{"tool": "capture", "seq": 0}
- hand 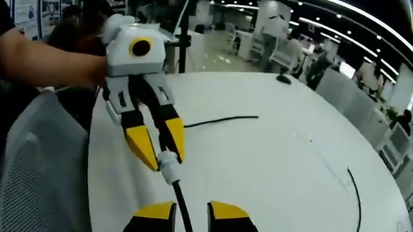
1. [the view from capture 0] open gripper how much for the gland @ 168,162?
about 1.9 cm
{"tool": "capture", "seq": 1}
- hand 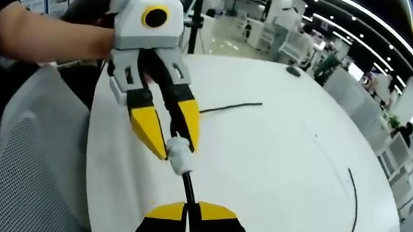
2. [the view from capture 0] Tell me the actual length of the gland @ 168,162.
about 3.1 cm
